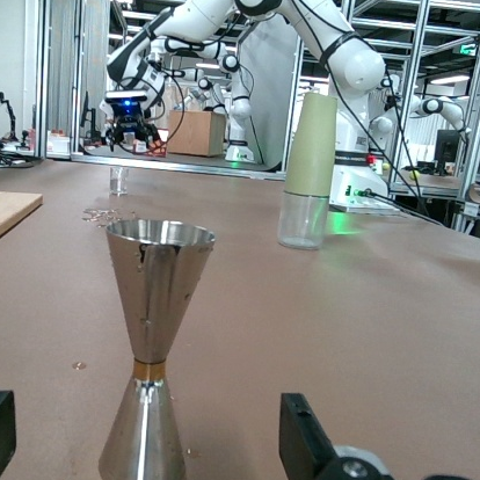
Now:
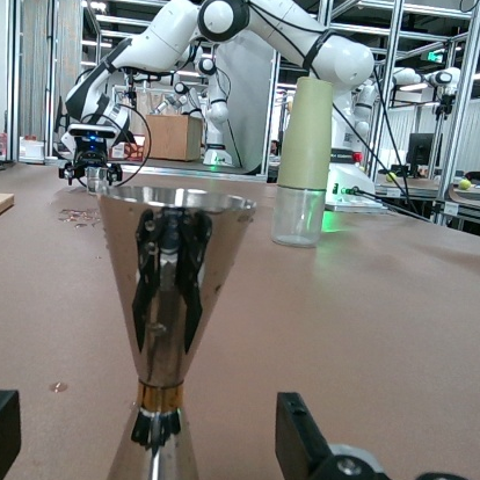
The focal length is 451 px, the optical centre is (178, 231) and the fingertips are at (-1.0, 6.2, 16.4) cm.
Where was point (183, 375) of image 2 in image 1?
[165, 355]
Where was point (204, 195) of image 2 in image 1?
[182, 228]
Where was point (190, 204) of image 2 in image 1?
[171, 237]
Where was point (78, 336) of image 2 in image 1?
[96, 326]
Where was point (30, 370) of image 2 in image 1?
[57, 352]
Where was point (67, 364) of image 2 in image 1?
[87, 348]
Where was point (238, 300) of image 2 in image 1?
[237, 298]
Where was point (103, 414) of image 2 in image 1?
[113, 387]
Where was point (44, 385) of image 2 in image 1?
[68, 364]
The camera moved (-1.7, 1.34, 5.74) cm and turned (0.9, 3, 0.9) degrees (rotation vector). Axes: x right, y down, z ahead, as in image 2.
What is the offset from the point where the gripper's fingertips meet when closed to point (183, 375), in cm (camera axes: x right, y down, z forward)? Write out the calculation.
In image 1: (165, 355)
Lens distortion: small
Corrected for the turn = (165, 355) rotated by (-0.9, -3, -0.9) degrees = (143, 363)
Shift in x = 143 - 183 = -40 px
Pixels from centre = 143 - 178 = -35 px
Depth = (focal length * move right - pixels from centre * move ahead) / shift = (451 * (-1.7) - (-35) * 5.74) / (-40) = (-766.7 - (-200.9)) / (-40) = -565.8 / (-40) = 14.1 cm
Right of the camera = (x - centre x) * depth / focal length = (183 - 178) * 14.1 / 451 = 0.2 cm
Down from the camera = (y - centre y) * depth / focal length = (375 - 231) * 14.1 / 451 = 4.5 cm
Offset = (right, down, depth) - fingertips = (0.2, 4.5, 14.1) - (-1.0, 6.2, 16.4) = (1.2, -1.7, -2.3) cm
Is that point where the fingertips would close? no
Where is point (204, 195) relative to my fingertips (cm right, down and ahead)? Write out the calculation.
In image 1: (182, 228)
Lens distortion: small
Corrected for the turn = (182, 228) rotated by (-0.9, -3, -0.9) degrees = (158, 235)
Shift in x = 158 - 204 = -46 px
Pixels from centre = 158 - 178 = -20 px
Depth = (focal length * move right - pixels from centre * move ahead) / shift = (451 * (-1.7) - (-20) * 5.74) / (-46) = (-766.7 - (-114.8)) / (-46) = -651.9 / (-46) = 14.2 cm
Right of the camera = (x - centre x) * depth / focal length = (204 - 178) * 14.2 / 451 = 0.8 cm
Down from the camera = (y - centre y) * depth / focal length = (195 - 231) * 14.2 / 451 = -1.1 cm
Offset = (right, down, depth) - fingertips = (0.8, -1.1, 14.2) - (-1.0, 6.2, 16.4) = (1.8, -7.3, -2.2) cm
Is that point where the fingertips would close? no
